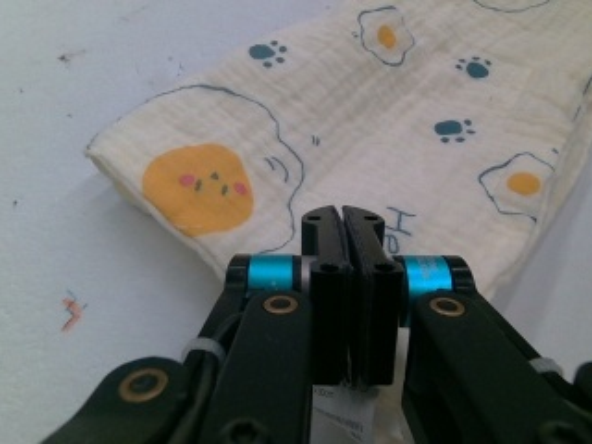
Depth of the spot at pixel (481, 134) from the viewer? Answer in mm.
Looks like 160mm.
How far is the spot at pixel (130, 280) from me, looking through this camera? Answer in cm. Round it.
13cm from the camera.
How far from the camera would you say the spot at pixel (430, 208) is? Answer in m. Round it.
Close to 0.13m.
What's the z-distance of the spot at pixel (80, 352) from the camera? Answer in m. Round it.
Its depth is about 0.12m.
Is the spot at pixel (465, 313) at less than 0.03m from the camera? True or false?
false
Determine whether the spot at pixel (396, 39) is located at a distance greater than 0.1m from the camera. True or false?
true
